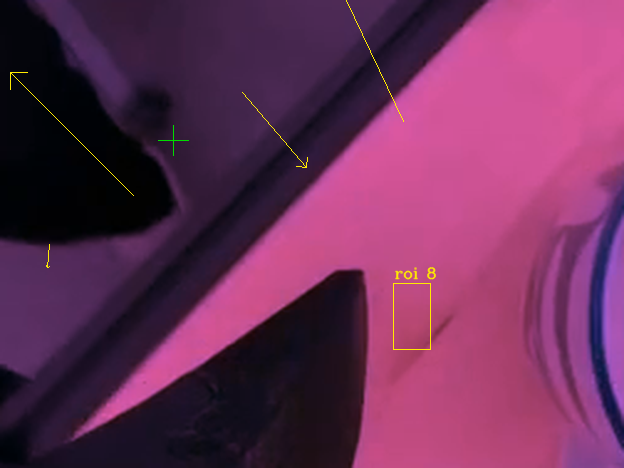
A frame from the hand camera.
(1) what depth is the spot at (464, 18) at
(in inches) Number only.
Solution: 10
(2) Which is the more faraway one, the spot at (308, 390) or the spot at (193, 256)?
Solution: spot at (193, 256)
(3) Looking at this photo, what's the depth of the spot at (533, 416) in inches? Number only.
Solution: 9
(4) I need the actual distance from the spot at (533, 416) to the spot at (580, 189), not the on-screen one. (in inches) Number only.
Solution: 3
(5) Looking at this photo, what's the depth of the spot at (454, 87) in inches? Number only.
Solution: 10
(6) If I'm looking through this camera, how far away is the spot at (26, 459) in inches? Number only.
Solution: 10
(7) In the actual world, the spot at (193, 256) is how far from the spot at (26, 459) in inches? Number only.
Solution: 3
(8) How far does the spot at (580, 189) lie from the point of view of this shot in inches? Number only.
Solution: 9
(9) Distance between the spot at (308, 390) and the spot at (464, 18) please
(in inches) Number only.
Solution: 7
